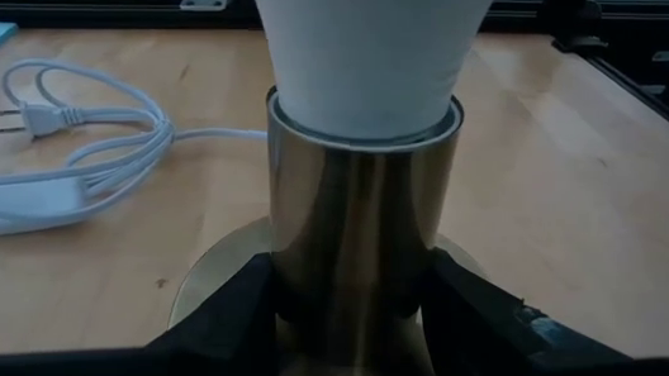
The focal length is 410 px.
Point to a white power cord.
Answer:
(46,119)

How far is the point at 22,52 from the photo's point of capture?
1.257ft

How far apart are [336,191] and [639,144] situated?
0.351 m

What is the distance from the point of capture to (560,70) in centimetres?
43.2

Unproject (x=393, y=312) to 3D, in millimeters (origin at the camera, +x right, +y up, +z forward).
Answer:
(13, -28, 94)

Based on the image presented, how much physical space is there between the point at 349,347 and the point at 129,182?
200 mm

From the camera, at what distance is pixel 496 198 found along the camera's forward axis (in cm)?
26.9

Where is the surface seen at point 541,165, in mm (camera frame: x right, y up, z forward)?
(147, 16, 301)

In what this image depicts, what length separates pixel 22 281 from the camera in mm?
190

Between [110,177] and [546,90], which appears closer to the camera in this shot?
[110,177]

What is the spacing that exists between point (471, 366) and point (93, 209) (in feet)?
0.697

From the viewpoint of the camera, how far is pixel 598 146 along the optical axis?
326 mm

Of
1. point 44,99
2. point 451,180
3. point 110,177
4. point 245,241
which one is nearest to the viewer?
point 245,241

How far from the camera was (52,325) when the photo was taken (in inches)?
6.86

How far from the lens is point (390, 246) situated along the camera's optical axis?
82 millimetres

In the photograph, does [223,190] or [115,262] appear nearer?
[115,262]

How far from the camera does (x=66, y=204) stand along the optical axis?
211 millimetres

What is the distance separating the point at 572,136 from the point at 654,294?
6.00 inches

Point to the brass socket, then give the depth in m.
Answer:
(363,222), 0.078 m
